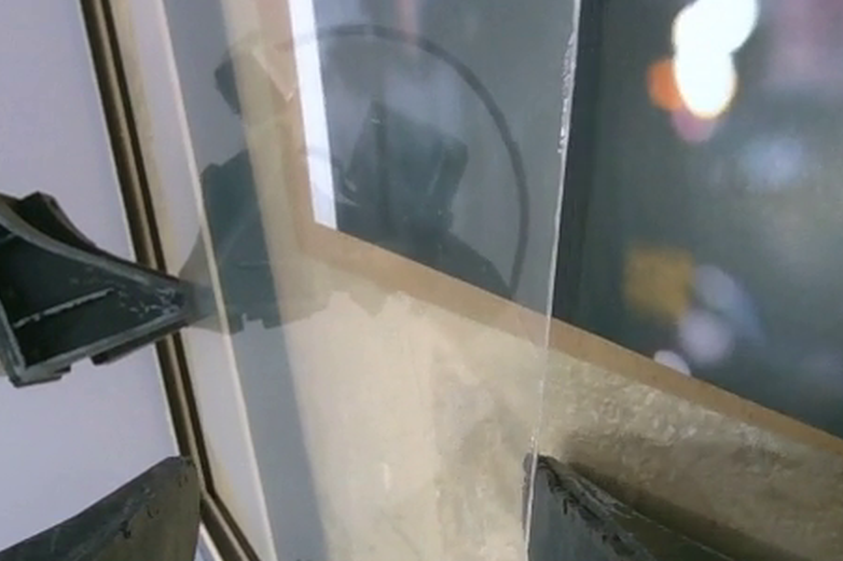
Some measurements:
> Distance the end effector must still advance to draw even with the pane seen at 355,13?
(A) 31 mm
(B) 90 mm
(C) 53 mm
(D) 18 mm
(B) 90 mm
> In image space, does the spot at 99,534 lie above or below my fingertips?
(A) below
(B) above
(A) below
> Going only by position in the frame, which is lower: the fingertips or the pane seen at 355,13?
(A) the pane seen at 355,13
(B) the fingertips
(B) the fingertips
